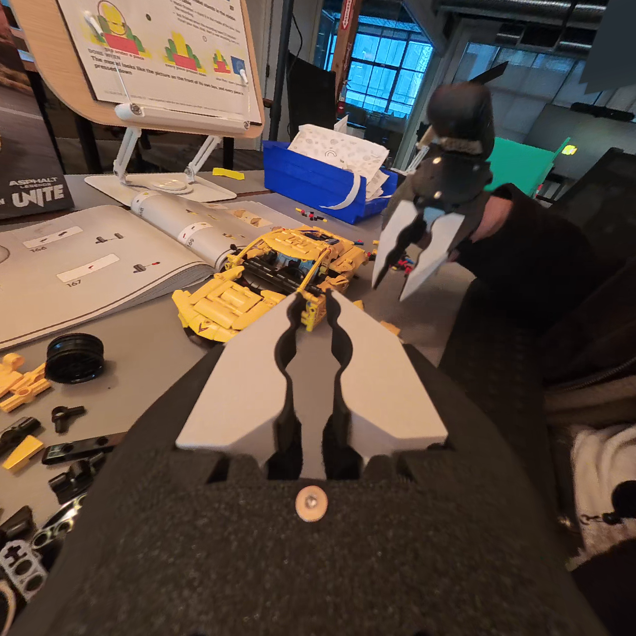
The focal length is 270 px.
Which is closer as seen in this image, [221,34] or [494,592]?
[494,592]

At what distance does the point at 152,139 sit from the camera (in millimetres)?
2978

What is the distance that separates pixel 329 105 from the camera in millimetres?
1485

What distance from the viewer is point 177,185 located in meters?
0.518

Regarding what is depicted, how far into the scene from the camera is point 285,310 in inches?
4.46

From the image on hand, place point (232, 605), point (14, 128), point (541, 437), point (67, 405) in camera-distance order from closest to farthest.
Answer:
1. point (232, 605)
2. point (67, 405)
3. point (541, 437)
4. point (14, 128)

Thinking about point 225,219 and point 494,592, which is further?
point 225,219

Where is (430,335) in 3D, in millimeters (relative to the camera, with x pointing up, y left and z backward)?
(-22, -142, -336)

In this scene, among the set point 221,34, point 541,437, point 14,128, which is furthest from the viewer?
point 221,34

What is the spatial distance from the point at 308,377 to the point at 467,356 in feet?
0.574

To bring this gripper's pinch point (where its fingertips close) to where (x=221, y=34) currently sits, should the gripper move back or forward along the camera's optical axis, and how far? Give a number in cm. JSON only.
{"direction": "forward", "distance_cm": 28.2}

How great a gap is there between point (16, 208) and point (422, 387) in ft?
1.610

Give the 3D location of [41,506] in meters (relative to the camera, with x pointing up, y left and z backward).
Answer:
(-0.097, 0.142, -0.137)

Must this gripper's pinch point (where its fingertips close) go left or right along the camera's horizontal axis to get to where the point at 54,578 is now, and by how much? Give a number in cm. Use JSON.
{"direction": "left", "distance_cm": 4.4}

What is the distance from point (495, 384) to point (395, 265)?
270 mm

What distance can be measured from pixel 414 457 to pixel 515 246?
37.6cm

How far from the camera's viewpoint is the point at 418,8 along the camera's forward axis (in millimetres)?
4358

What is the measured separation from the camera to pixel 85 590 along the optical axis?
0.131 ft

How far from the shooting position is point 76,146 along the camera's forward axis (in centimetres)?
235.6

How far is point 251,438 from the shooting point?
6.5 cm

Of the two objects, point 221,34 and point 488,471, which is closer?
point 488,471

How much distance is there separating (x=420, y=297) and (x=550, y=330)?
0.545 feet

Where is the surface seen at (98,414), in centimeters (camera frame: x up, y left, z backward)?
(-6.4, 14.7, -17.8)

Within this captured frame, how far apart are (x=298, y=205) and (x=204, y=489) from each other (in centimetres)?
65.3

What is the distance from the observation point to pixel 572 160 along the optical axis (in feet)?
15.570

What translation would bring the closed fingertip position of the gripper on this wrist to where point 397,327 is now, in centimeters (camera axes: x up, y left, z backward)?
(-2.6, -10.0, -18.1)

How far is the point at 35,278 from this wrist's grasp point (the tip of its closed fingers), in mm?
291
